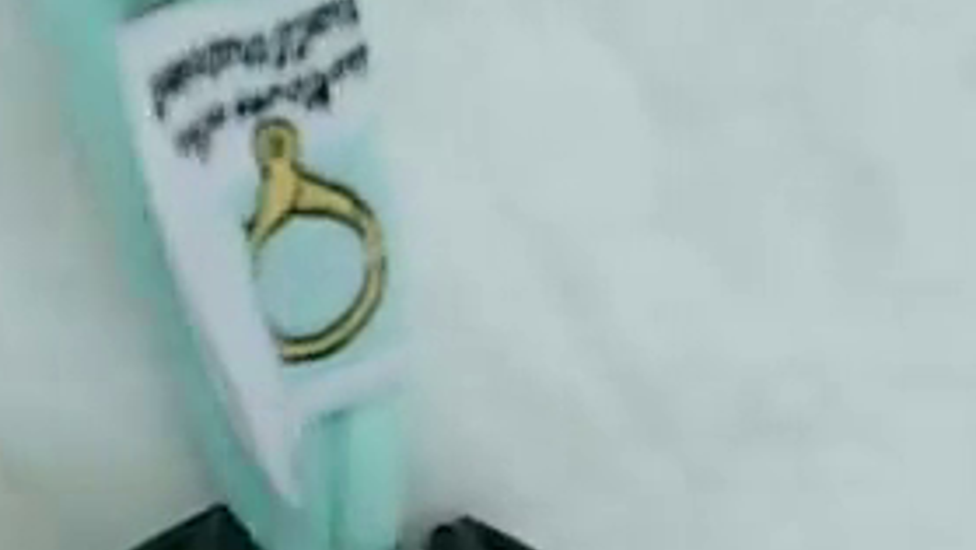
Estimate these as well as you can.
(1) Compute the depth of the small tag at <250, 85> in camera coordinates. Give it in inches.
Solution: 4.3in
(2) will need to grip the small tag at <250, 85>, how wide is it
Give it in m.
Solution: 0.017m
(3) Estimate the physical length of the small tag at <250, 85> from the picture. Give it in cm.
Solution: 3.1cm
